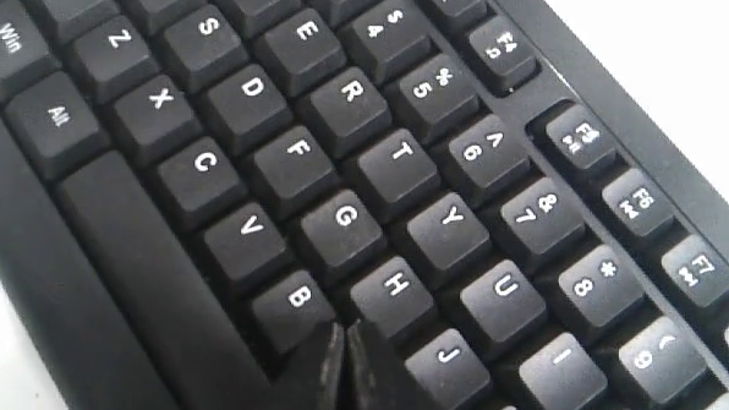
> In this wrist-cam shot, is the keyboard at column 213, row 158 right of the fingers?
no
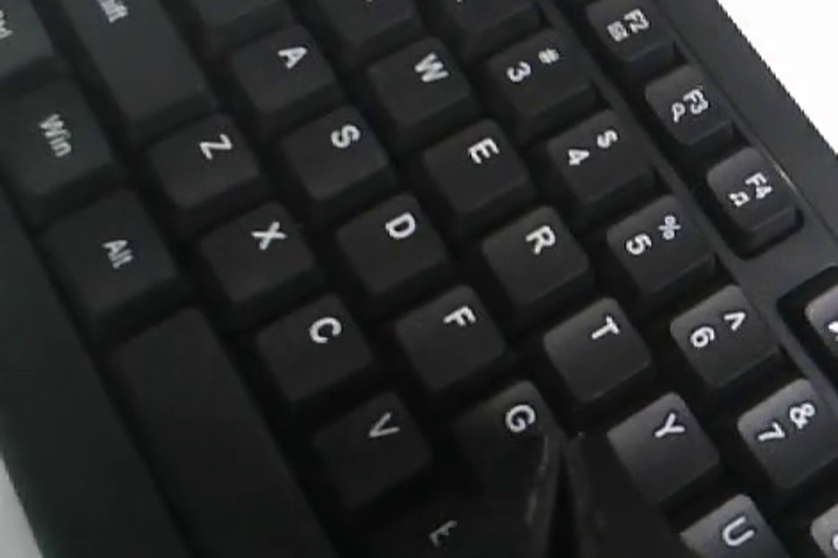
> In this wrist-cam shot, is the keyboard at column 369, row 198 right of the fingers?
no
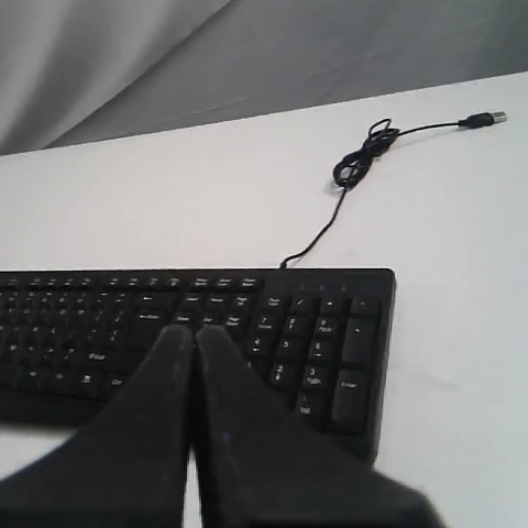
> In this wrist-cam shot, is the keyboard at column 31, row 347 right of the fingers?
no
